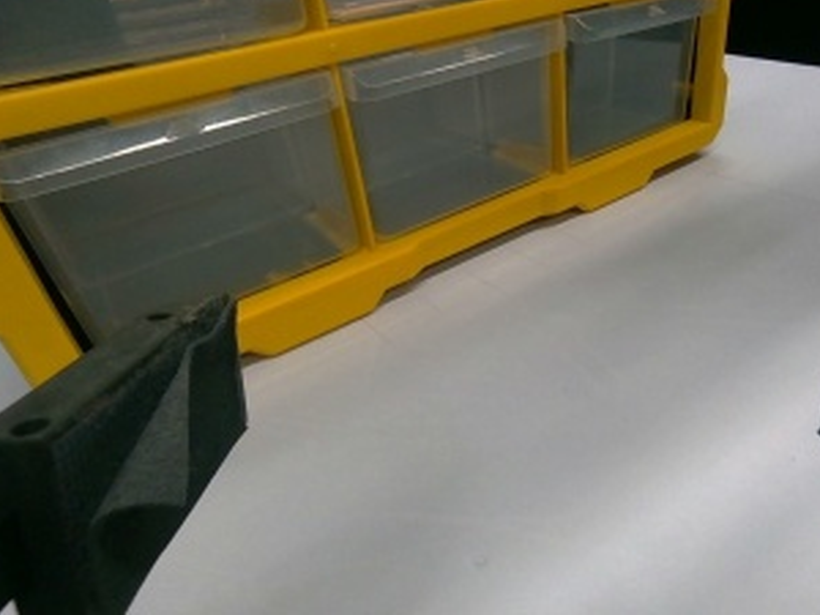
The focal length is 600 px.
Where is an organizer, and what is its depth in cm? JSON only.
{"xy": [274, 168], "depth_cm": 23.3}
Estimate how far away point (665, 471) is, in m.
0.18
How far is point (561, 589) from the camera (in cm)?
15.5
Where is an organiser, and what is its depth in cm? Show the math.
Position in the image: (176, 209)
Endpoints: (33, 247), (341, 172)
Apparent size = √((341 − 33)² + (247 − 172)²) = 317 px
Actual size ≈ 11.1 cm
Distance = focal length × actual size ÷ apparent size = 600 × 11.1 ÷ 317 = 21.0 cm
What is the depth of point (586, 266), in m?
0.29
